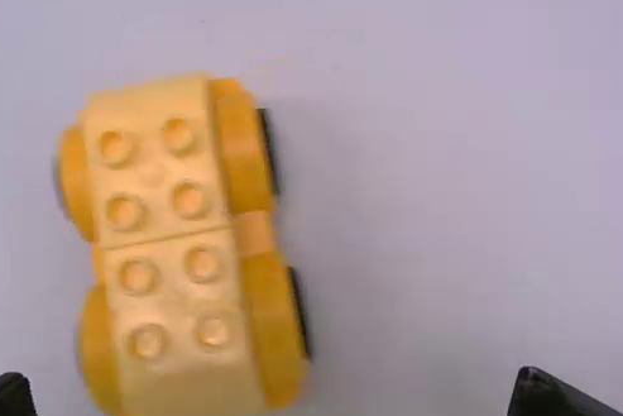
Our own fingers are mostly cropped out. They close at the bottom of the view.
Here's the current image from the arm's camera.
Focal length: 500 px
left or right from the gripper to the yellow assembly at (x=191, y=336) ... Left
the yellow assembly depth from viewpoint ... 5 inches
